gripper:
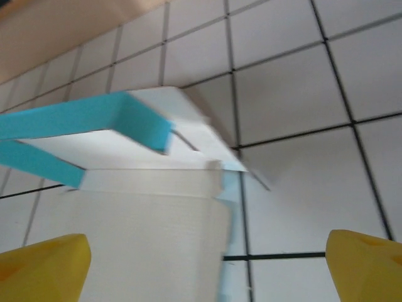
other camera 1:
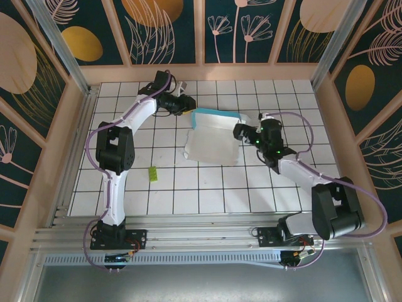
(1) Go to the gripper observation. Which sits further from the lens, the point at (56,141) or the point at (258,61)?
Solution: the point at (258,61)
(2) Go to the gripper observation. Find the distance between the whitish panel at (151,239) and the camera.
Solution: approximately 0.245m
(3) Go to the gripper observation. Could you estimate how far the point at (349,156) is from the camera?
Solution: approximately 0.197m
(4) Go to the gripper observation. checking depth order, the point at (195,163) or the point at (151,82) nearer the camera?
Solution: the point at (195,163)
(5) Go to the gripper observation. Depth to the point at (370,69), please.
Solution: approximately 0.218m
